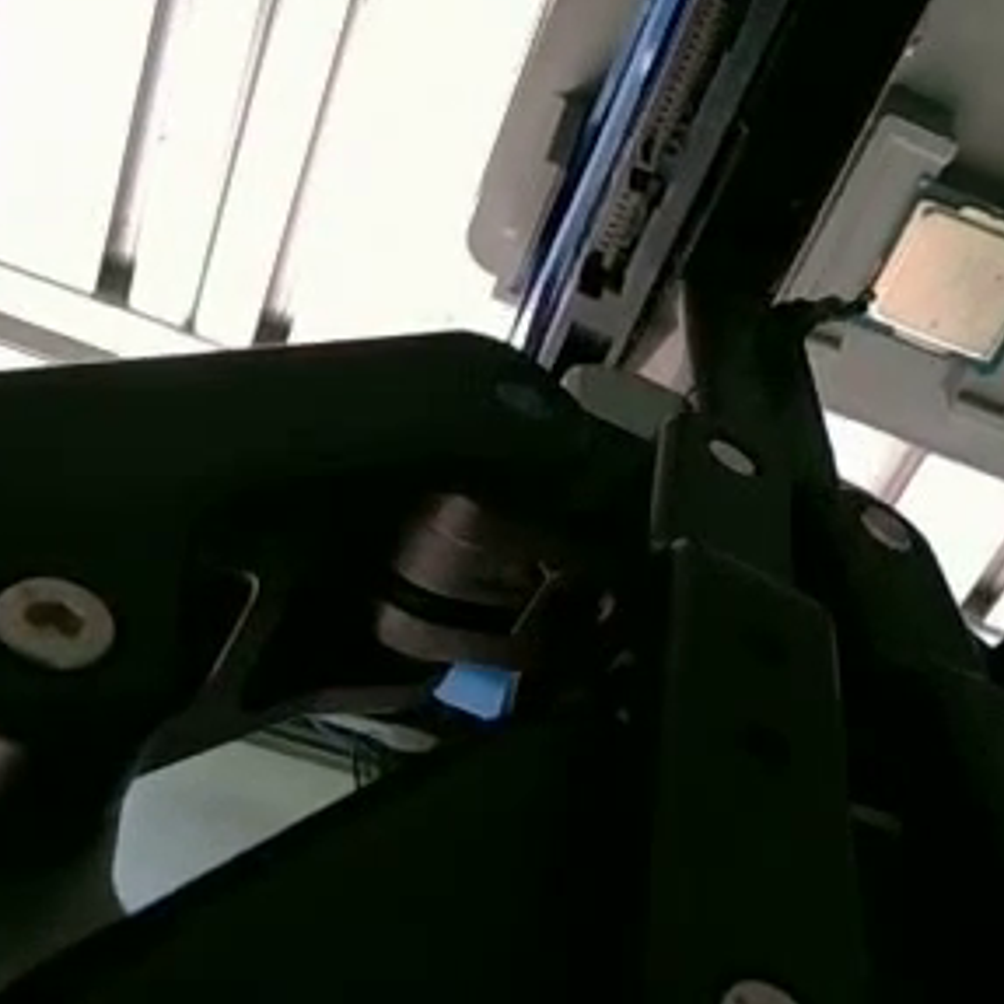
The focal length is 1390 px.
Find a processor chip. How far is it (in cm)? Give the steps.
Position in the image: (953, 292)
Endpoints: (926, 344), (992, 213)
Apparent span = sqrt((992 - 926)^2 + (344 - 213)^2) = 147 px
Physical span ≈ 3.2 cm
Depth = focal length * physical span / apparent span = 1390 * 3.2 / 147 = 30.3 cm
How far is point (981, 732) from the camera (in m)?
0.094
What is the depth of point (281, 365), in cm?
10.6
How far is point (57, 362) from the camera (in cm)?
35.2
